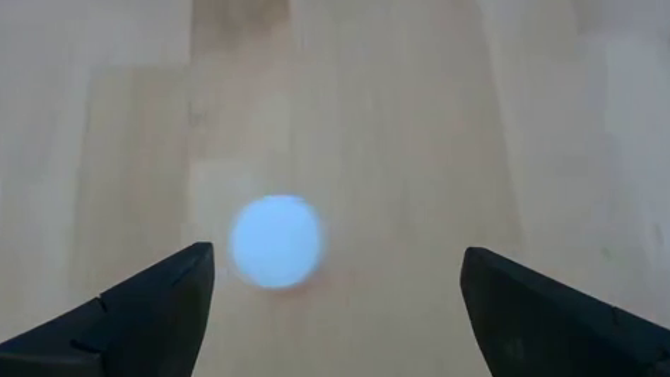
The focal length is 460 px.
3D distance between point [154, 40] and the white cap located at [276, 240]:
14 cm
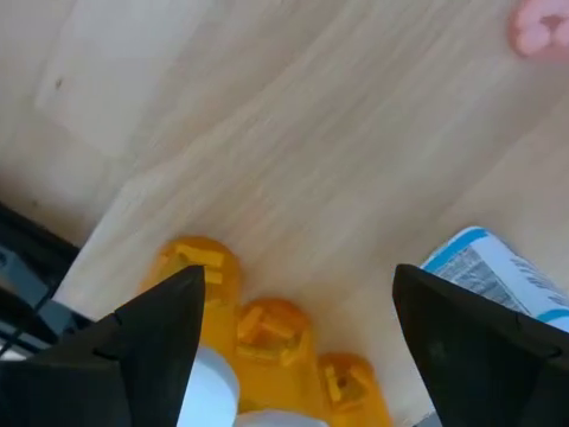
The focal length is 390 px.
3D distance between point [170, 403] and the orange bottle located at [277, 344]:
9 cm
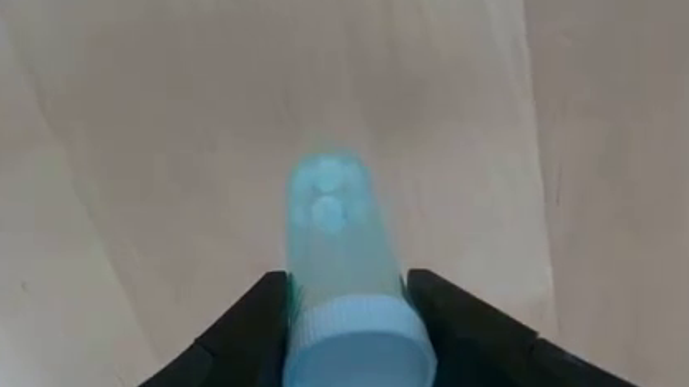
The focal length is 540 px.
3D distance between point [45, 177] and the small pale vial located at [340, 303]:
12 cm
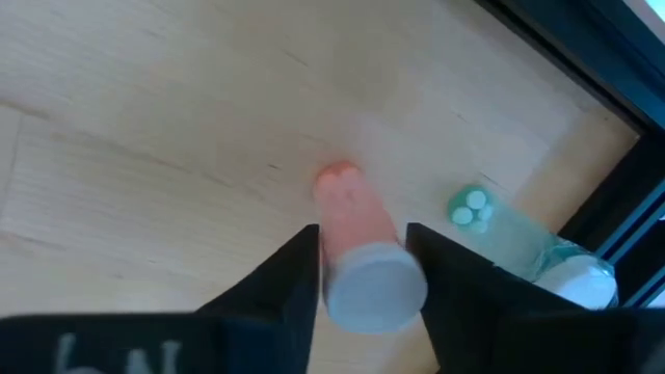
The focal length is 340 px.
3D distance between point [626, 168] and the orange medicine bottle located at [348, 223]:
16 cm
